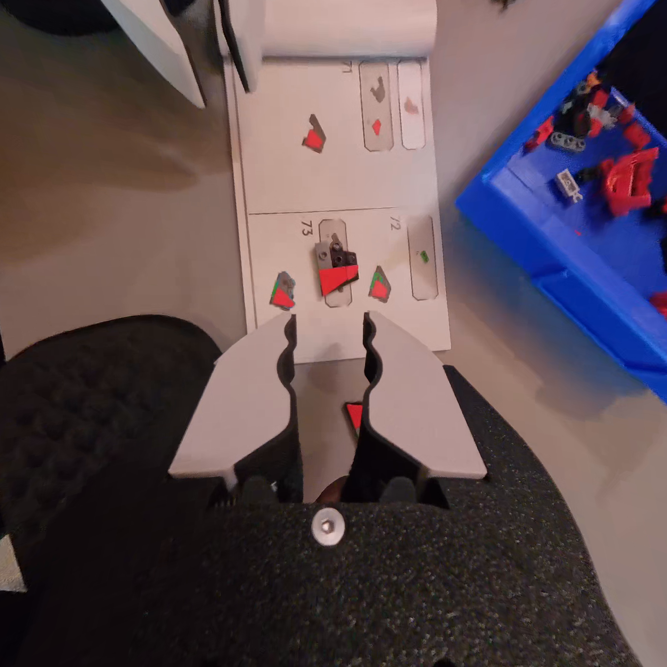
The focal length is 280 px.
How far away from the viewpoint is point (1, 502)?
142mm

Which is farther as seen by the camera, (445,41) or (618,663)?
(445,41)

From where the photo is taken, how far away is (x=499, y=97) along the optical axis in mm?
184

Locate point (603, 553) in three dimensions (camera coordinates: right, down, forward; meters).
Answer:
(0.186, 0.151, 0.193)

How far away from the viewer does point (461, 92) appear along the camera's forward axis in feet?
0.596

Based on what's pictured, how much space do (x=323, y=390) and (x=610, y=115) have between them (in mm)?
261

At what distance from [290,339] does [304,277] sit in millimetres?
70

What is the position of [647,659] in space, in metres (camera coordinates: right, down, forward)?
(0.220, 0.229, 0.196)

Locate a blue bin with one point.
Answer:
(577, 234)

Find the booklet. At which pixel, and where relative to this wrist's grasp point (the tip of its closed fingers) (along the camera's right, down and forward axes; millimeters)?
(324,179), offset (-4, -86, 30)

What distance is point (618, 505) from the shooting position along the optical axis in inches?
7.61

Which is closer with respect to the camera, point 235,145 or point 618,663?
point 618,663

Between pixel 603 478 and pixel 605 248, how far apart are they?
0.156m

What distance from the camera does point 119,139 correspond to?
164 millimetres

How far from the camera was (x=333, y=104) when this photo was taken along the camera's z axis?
174mm

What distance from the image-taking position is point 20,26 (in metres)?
0.159

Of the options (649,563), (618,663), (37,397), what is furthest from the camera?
(649,563)

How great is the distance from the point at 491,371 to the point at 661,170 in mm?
179

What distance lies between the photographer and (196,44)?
0.167m
